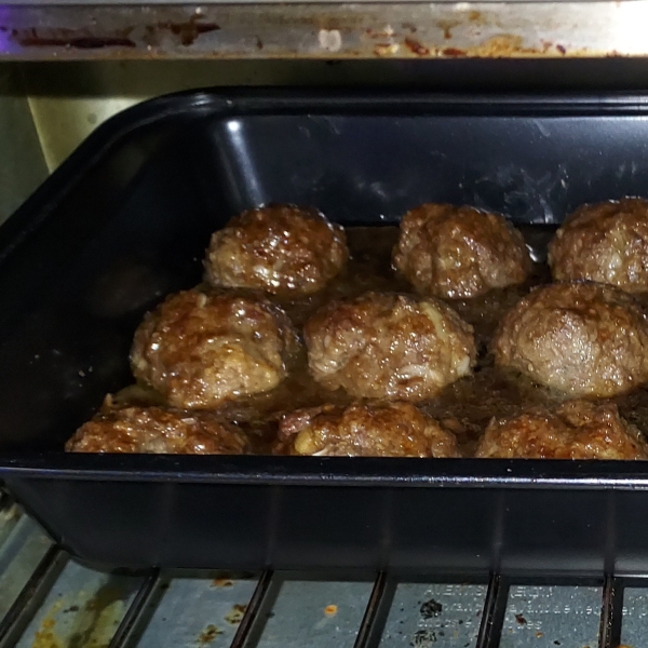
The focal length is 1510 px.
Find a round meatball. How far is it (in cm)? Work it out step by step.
Location: (158, 434)
Opposite edges: (76, 432), (246, 439)
Size in pixels = √((246 - 76)² + (439 - 432)²) = 170 px
Real size ≈ 4.4 cm
Distance from the camera = focal length · real size / size in pixels = 1510 · 4.4 / 170 = 39.1 cm
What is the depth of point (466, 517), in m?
0.338
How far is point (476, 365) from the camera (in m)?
0.430
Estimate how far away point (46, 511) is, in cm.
35.4
